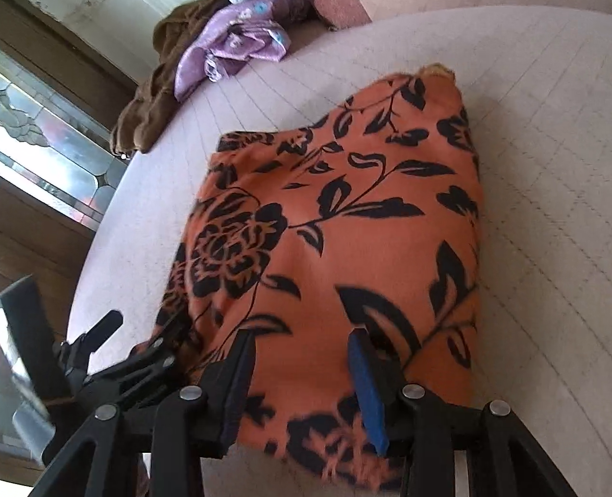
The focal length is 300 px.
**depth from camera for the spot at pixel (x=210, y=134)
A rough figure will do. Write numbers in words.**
Thirty-eight centimetres

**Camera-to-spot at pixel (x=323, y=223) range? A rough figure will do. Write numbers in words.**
Sixteen centimetres

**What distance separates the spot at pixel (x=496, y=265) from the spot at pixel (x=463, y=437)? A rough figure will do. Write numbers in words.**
Fourteen centimetres

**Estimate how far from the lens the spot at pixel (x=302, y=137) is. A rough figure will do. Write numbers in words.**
Twenty-three centimetres

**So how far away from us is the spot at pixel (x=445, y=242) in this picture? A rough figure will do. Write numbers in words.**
Thirteen centimetres

